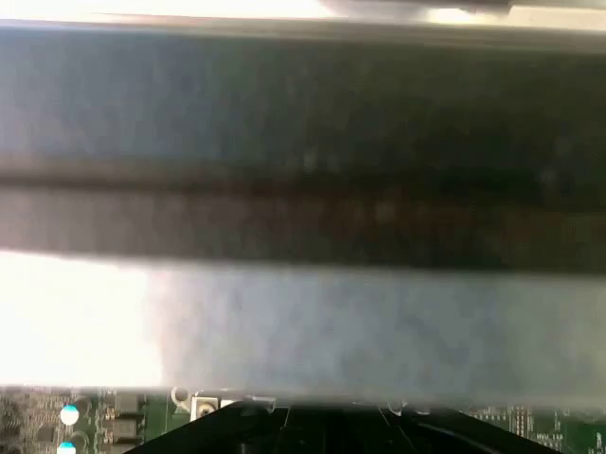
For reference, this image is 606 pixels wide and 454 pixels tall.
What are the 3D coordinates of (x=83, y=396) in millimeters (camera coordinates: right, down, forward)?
(-95, 73, 163)

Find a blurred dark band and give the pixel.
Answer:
(304, 143)

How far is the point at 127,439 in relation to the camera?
0.159 m

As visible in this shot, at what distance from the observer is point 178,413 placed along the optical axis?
16.2 centimetres

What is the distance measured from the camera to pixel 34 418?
16.2 cm

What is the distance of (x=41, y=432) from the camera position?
0.161 m

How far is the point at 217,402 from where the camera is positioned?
0.160m

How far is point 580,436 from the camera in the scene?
0.532 ft

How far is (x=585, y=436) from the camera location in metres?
0.162

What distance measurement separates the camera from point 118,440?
0.159 meters
